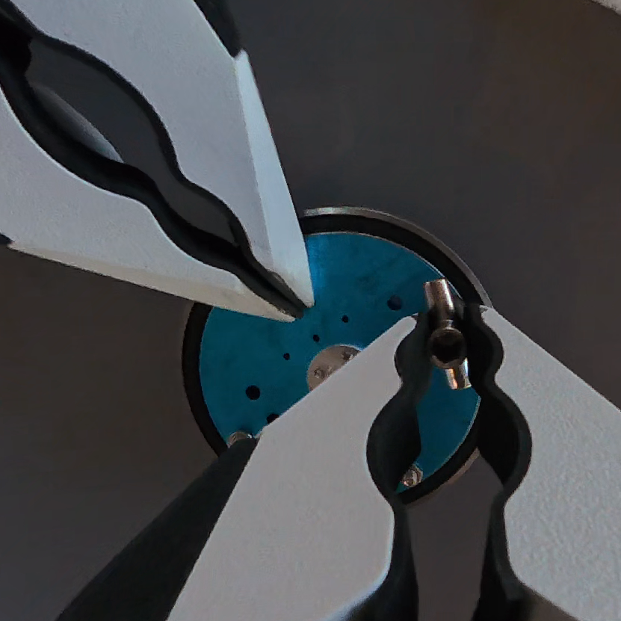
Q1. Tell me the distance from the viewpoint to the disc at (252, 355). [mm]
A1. Looks like 179 mm.

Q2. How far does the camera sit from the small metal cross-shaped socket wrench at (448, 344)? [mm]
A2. About 133 mm.

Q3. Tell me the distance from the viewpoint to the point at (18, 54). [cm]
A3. Estimated at 13.6 cm.

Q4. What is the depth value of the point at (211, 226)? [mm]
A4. It's 202 mm away.

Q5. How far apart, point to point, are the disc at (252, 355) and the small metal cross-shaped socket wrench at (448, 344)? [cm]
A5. Somewhere around 6.5 cm.

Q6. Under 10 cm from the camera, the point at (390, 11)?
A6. No.

